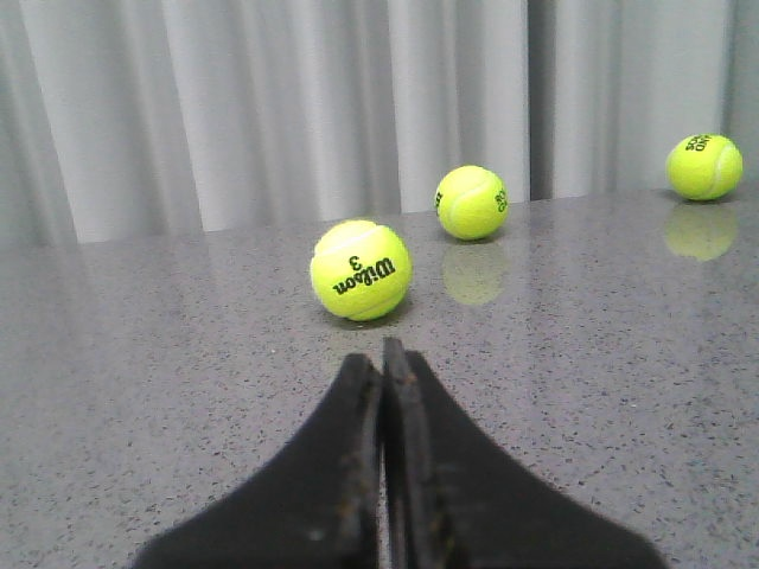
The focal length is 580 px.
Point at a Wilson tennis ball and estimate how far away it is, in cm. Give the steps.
Pixel: (705, 165)
Edges: (704, 134), (704, 199)
Size in pixels = 199 - 134 = 65 px
Actual size ≈ 6.4 cm
Depth = focal length * actual size / size in pixels = 580 * 6.4 / 65 = 57.1 cm
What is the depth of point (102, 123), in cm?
63.2
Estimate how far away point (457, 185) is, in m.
0.523
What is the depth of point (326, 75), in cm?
61.4
